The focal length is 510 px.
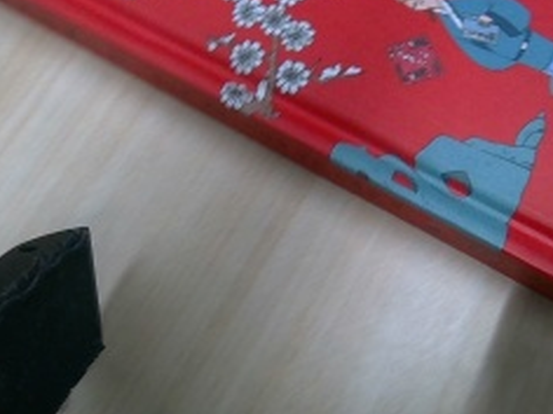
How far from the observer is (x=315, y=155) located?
10.2 centimetres

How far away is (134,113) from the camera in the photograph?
111mm

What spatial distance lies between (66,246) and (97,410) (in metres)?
0.037

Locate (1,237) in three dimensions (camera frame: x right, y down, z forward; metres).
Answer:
(-0.054, 0.006, 0.102)

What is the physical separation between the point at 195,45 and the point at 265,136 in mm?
24

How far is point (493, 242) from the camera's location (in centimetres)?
9.5

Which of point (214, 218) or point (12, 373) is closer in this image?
point (12, 373)

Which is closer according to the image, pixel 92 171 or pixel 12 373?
pixel 12 373

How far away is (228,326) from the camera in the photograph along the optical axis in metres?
0.098

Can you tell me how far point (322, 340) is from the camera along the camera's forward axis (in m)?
0.097

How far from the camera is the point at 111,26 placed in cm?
10.6

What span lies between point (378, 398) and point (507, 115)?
0.191ft

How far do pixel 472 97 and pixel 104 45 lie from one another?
3.00 inches

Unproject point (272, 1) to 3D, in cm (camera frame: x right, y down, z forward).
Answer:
(-0.1, -4.4, 10.9)

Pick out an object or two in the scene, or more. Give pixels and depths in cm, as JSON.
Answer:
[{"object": "red book", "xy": [507, 59], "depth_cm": 9.6}]

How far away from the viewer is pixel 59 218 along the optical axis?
0.103 m

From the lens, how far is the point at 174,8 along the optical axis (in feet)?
0.354
